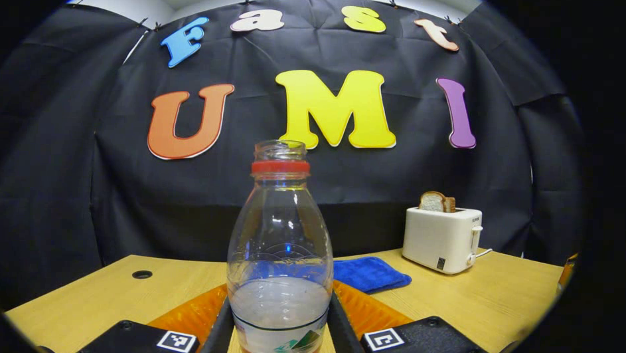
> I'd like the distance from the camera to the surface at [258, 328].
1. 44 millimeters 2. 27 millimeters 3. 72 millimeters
3.
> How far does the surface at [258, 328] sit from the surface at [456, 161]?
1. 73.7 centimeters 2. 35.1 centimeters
1.
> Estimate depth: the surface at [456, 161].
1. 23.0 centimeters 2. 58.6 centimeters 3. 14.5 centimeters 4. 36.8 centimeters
2.
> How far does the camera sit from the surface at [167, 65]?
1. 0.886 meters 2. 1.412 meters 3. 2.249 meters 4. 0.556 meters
4.
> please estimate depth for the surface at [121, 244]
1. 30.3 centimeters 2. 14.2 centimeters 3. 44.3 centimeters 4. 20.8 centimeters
3.
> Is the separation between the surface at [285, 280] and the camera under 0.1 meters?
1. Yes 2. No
1.
